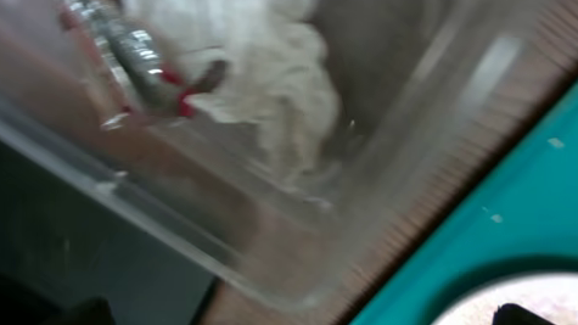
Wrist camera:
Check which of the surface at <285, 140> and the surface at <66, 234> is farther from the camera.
surface at <66, 234>
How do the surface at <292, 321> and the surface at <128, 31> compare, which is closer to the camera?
surface at <128, 31>
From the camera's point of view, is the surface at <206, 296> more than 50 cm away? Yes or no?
No.
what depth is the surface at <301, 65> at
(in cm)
22.1
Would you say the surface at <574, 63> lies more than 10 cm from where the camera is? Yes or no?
Yes.
